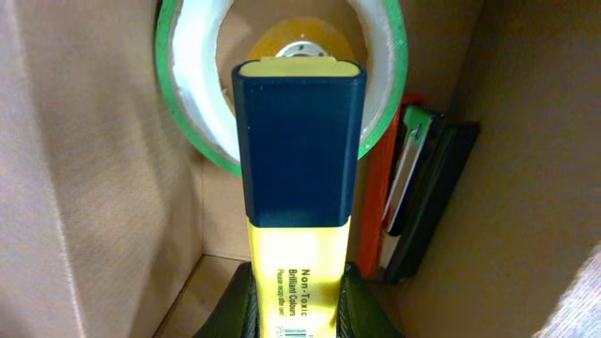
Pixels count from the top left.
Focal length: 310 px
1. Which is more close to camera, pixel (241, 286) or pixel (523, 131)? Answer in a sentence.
When pixel (241, 286) and pixel (523, 131) are compared by distance to the camera, the closer is pixel (241, 286).
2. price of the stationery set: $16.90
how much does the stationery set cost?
$16.90
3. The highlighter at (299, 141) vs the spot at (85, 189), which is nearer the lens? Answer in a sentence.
For the highlighter at (299, 141) versus the spot at (85, 189), closer to the camera is the highlighter.
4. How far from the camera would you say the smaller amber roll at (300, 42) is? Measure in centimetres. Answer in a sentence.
Along the camera's viewing axis, the smaller amber roll at (300, 42) is 14.1 cm out.
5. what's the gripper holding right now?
it's holding a yellow highlighter with a dark blue cap.
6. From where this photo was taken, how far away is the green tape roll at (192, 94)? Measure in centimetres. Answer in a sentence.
The range from the camera to the green tape roll at (192, 94) is 12.3 cm.
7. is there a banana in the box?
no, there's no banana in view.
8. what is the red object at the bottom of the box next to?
it's next to a green and a black object.
